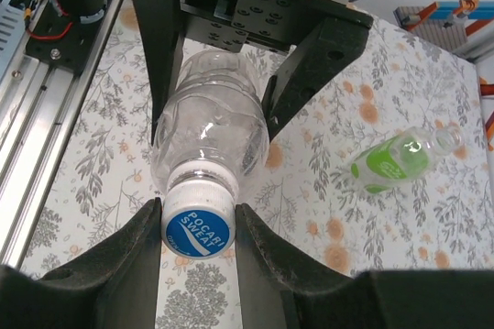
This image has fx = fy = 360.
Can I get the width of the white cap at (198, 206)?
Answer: 2.7 centimeters
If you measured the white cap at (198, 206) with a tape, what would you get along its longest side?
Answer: 4.1 centimeters
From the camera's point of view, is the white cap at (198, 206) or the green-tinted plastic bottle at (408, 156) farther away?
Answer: the green-tinted plastic bottle
